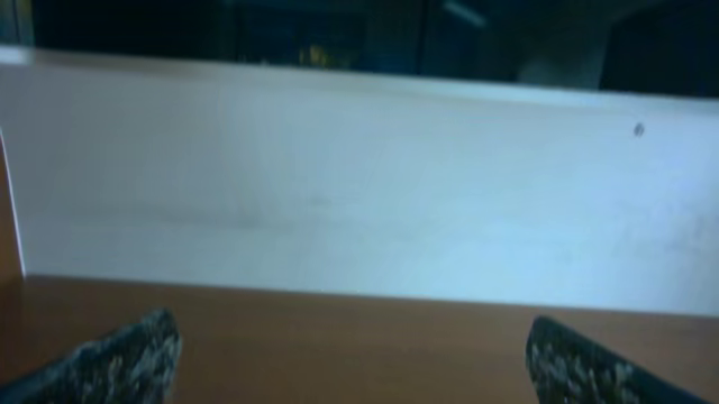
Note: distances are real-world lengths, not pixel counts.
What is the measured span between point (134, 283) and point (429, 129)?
598 mm

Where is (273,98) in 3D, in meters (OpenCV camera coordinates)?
(-0.144, -0.174, 0.605)

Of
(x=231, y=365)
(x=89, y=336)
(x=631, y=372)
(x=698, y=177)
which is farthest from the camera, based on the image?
(x=698, y=177)

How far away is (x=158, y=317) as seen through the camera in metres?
0.086

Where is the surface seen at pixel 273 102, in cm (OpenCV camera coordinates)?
(-14.4, -16.7, 60.7)

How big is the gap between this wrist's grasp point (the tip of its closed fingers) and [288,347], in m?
0.464

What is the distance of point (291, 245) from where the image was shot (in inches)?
25.86

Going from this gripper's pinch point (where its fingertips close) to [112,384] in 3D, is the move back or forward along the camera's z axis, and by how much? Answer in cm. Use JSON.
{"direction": "back", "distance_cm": 2.6}

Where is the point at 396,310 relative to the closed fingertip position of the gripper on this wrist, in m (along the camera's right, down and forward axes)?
(0.064, 0.155, 0.546)

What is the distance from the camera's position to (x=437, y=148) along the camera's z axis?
0.627 meters

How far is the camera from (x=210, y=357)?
0.480 m

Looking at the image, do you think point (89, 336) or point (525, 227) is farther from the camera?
point (525, 227)

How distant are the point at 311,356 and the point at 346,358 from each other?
48mm

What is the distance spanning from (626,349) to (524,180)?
0.309 meters

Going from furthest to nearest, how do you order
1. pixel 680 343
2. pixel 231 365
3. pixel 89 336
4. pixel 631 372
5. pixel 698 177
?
pixel 698 177, pixel 680 343, pixel 89 336, pixel 231 365, pixel 631 372

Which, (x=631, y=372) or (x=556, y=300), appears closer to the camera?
(x=631, y=372)

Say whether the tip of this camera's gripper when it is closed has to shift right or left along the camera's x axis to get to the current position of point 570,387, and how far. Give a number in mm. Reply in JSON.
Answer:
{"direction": "right", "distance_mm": 48}

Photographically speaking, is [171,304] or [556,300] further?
[556,300]

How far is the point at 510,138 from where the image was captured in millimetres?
626

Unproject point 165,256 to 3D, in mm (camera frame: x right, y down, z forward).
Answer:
(-351, 97, 655)

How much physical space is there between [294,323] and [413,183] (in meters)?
0.306

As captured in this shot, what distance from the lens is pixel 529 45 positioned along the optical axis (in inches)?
25.85

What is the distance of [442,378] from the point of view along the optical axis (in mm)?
472

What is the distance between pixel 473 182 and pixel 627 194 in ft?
0.928

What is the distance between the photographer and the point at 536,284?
682mm

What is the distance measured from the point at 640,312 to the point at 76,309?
99.2 centimetres

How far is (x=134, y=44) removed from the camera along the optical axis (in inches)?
25.69
